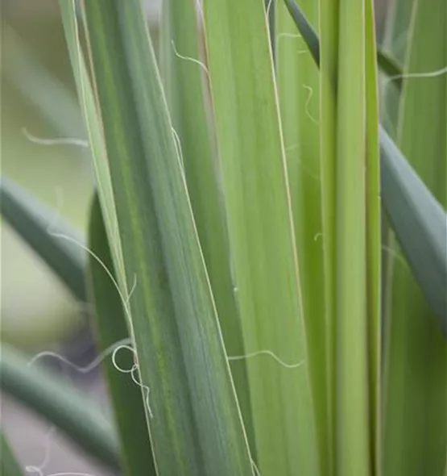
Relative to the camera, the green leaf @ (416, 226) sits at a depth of 396 mm.
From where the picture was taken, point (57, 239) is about 528 mm away.
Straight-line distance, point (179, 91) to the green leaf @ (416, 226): 108 mm.
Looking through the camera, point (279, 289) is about 394 mm away.
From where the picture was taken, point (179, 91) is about 425 mm away.
